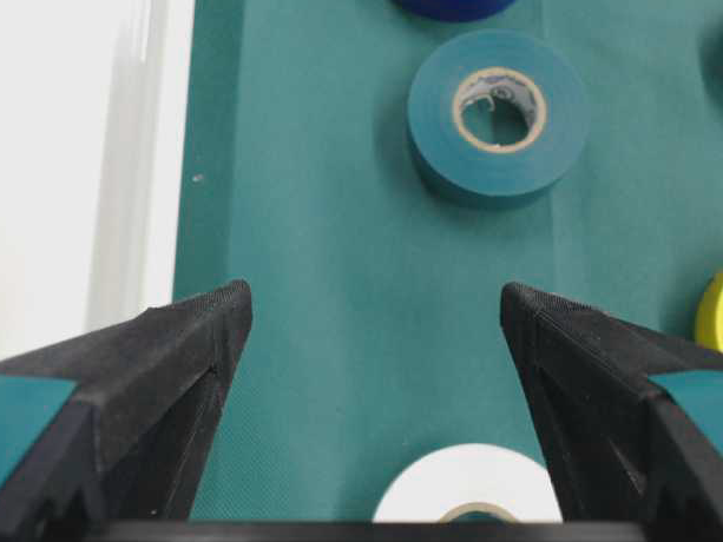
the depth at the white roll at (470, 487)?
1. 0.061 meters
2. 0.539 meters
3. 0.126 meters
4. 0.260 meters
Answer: 4. 0.260 meters
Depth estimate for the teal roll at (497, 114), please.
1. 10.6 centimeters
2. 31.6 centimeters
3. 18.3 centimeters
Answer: 2. 31.6 centimeters
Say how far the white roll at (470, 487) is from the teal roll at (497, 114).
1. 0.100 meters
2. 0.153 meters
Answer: 2. 0.153 meters
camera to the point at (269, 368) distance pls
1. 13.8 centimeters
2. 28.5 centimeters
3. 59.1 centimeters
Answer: 2. 28.5 centimeters
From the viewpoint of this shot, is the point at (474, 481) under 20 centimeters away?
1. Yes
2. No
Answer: 2. No
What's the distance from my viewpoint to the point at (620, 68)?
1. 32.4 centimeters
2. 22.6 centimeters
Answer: 1. 32.4 centimeters
